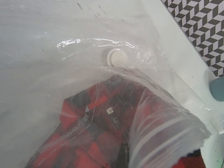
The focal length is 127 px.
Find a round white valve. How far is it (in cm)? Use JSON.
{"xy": [117, 57], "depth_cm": 30.6}
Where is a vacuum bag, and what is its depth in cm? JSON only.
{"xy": [27, 30], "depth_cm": 24.8}
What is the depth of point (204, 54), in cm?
53.2
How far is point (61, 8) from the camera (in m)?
0.30
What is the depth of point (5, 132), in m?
0.18
